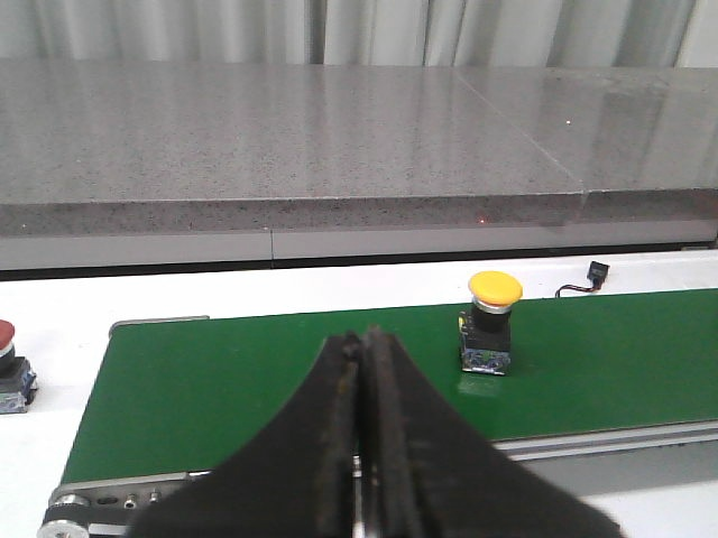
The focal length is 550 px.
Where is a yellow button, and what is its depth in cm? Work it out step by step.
Position in the image: (497, 288)
Edge pixels: (469, 288), (522, 288)
Size in pixels = 522 − 469 = 53 px
Real size ≈ 4.0 cm
Distance from the camera = focal length × real size / size in pixels = 550 × 4.0 / 53 = 41.5 cm
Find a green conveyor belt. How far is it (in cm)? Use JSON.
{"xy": [185, 391], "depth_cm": 39.7}
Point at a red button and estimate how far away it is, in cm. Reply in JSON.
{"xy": [6, 327], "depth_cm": 43.9}
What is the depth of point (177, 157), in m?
0.685
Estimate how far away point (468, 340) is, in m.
0.419
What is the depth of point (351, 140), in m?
0.768
